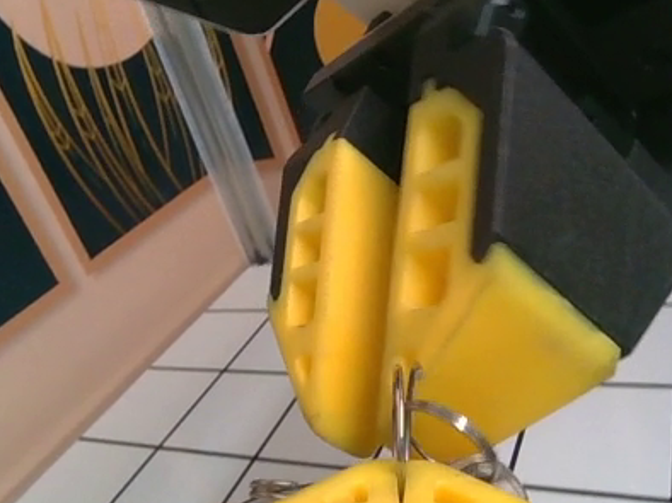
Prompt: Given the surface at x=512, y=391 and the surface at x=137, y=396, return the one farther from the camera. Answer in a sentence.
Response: The surface at x=137, y=396 lies farther out.

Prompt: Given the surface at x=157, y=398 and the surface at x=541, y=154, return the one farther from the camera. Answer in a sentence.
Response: The surface at x=157, y=398 lies farther out.

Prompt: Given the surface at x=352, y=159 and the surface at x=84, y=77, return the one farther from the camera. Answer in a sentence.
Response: The surface at x=84, y=77 lies farther out.

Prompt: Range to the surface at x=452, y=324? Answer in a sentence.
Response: It's roughly 10.2 centimeters from the lens.

